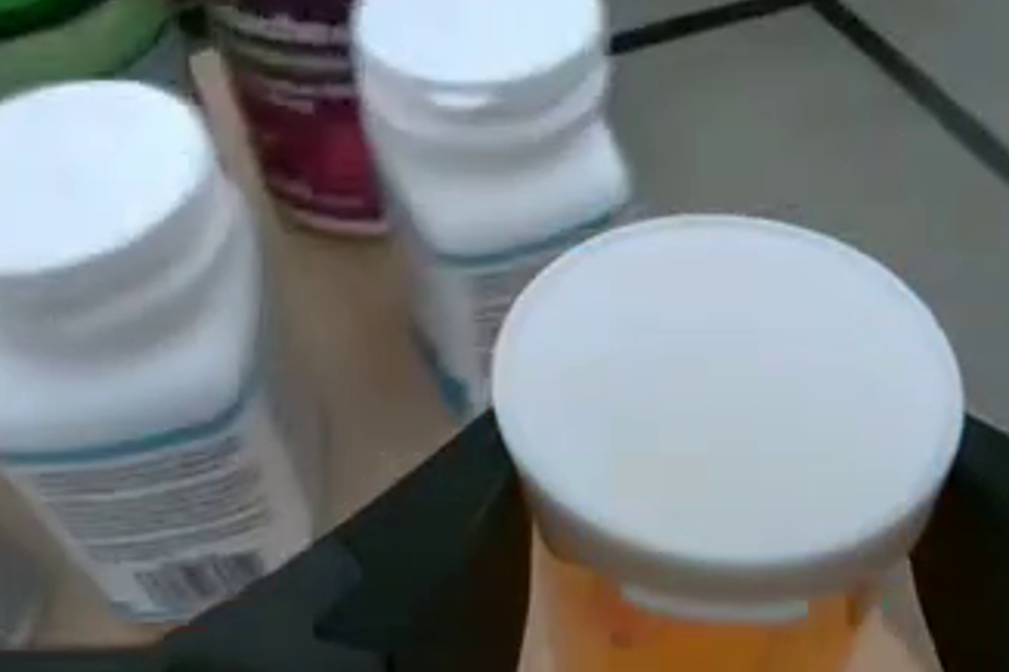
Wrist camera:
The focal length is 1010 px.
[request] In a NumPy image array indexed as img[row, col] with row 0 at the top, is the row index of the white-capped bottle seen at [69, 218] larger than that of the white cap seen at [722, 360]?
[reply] no
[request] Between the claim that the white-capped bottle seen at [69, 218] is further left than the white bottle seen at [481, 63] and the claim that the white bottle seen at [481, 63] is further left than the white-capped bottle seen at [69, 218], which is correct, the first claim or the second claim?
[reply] the first claim
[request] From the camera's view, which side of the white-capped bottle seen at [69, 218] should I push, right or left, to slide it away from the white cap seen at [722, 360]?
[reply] right
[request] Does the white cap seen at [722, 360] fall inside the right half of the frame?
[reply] yes
